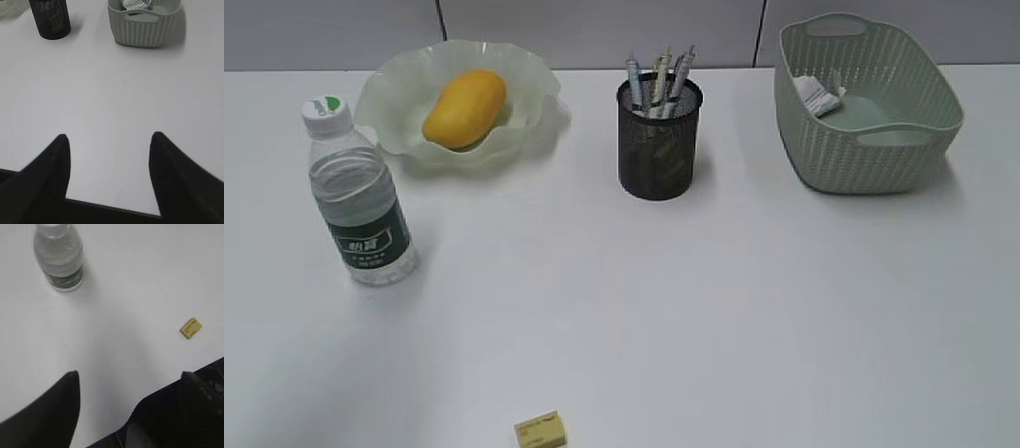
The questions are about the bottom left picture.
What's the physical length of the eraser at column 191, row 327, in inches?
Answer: 1.3
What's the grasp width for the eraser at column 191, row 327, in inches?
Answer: 0.9
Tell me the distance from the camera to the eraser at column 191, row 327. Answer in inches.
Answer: 15.2
